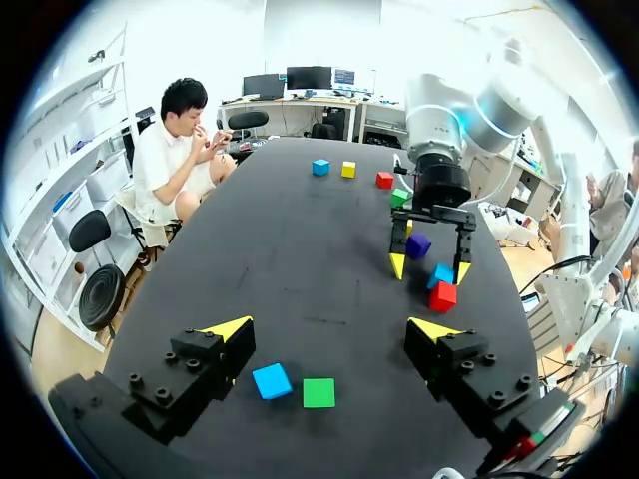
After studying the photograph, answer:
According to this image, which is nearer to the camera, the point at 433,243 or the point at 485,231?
the point at 433,243

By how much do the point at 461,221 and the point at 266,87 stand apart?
317.8cm

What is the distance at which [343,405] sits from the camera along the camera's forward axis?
0.575 feet

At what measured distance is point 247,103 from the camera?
6.567 ft

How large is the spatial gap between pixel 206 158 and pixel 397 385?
1.289 meters

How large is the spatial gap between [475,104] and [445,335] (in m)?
0.357

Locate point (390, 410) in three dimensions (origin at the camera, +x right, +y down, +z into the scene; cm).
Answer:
(6.7, 18.2, 16.9)

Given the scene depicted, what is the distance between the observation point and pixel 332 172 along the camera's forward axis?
52.7 cm

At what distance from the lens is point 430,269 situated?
315 mm

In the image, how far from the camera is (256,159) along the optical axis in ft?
1.898

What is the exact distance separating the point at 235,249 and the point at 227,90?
3045mm

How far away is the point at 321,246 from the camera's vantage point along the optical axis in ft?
1.108

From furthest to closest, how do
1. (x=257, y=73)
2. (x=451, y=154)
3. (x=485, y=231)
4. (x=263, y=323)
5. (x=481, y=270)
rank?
(x=257, y=73) > (x=485, y=231) > (x=481, y=270) > (x=451, y=154) > (x=263, y=323)

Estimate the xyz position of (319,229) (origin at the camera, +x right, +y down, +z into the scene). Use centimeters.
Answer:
(-1.8, -2.6, 36.7)

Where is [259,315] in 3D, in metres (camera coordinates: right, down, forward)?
(-0.089, 0.091, 0.246)

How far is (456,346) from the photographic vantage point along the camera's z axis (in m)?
0.060

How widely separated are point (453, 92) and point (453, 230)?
0.279m

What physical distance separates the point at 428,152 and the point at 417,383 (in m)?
0.318

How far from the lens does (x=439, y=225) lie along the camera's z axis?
401 mm

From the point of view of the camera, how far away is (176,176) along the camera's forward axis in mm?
749

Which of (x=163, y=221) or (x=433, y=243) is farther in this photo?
(x=163, y=221)

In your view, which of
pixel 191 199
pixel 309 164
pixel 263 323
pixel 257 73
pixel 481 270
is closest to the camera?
pixel 263 323

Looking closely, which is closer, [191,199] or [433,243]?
[433,243]
